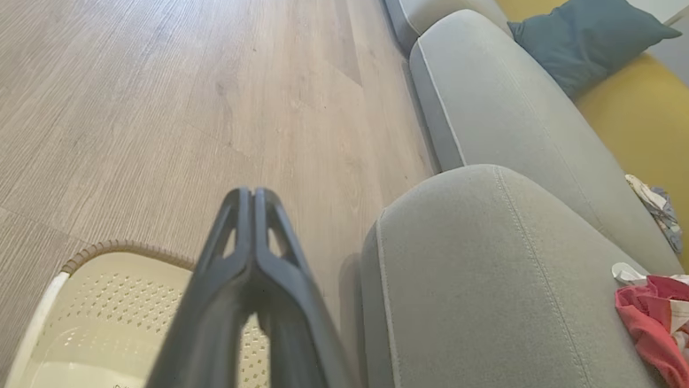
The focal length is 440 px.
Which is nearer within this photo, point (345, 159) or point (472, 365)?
point (472, 365)

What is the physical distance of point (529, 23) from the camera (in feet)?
6.371

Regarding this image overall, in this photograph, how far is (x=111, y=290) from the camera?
0.429 metres

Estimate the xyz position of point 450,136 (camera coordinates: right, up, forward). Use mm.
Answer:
(322, 181, 1423)

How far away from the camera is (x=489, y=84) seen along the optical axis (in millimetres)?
1400

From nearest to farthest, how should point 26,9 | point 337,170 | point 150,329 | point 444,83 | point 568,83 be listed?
point 150,329, point 26,9, point 337,170, point 444,83, point 568,83

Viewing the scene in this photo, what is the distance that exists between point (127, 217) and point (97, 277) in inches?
7.80

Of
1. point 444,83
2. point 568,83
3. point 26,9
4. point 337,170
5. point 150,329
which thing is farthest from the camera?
point 568,83

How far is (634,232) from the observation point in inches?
43.19

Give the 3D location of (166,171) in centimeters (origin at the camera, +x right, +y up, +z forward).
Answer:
(-29.0, 3.5, 67.3)

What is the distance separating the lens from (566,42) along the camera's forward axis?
71.53 inches

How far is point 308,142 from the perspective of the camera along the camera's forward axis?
3.346 feet

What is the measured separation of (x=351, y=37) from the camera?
1.615m

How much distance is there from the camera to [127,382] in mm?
465

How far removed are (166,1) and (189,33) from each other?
4.14 inches

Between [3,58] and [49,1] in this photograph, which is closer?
[3,58]

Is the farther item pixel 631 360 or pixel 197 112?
pixel 197 112

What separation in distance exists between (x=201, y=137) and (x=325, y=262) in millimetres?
328

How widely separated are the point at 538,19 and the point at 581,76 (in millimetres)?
342

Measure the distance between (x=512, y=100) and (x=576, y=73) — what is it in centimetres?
63.4

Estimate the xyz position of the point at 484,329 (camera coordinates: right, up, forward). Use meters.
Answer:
(0.161, -0.158, 0.567)

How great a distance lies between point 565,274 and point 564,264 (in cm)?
1.6

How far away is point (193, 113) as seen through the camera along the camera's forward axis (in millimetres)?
792
